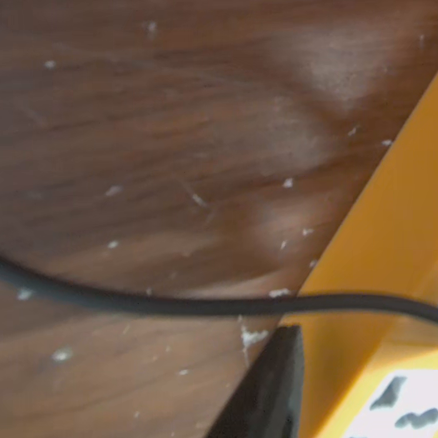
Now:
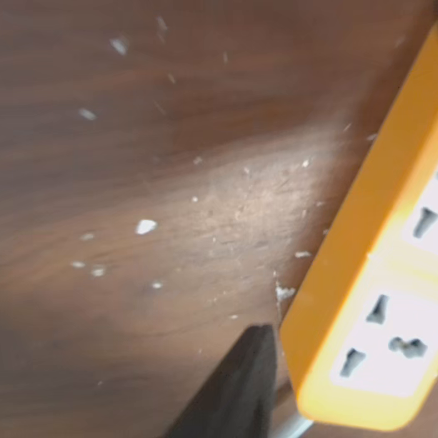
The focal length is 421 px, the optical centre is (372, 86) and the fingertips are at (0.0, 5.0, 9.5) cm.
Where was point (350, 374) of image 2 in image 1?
out of view
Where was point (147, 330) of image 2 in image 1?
[53, 407]
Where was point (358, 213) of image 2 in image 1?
[365, 258]
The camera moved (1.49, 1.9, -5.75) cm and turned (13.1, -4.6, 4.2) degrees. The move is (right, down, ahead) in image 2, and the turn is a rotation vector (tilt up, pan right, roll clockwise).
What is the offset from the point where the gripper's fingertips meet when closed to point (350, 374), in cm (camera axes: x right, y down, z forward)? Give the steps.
In image 1: out of view, so can't triangulate
Estimated depth ≈ 13.7 cm
Right of the camera ≈ -0.7 cm
Down from the camera ≈ 8.7 cm
Offset = (right, down, depth) − fingertips = (-0.7, 8.7, 13.7) − (0.0, 5.0, 9.5) = (-0.7, 3.7, 4.2) cm
Between the fingers? no
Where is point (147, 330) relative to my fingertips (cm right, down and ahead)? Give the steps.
In image 1: (53, 407)
Lens distortion: small
With the camera's turn undone = (53, 407) rotated by (-13.1, 4.6, -4.2) degrees = (66, 594)
Disparity in y = 594 − 330 = 264 px
Pixels from centre = 594 − 86 = 508 px
Depth = (focal length × move down − pixels from centre × move ahead) / disparity = (421 × 1.9 − 508 × (-5.75)) / 264 = (799.9 − (-2921)) / 264 = 3720.9 / 264 = 14.1 cm
Right of the camera ≈ -7.6 cm
Down from the camera ≈ 7.6 cm
Offset = (right, down, depth) − fingertips = (-7.6, 7.6, 14.1) − (0.0, 5.0, 9.5) = (-7.6, 2.6, 4.6) cm
Between the fingers? no
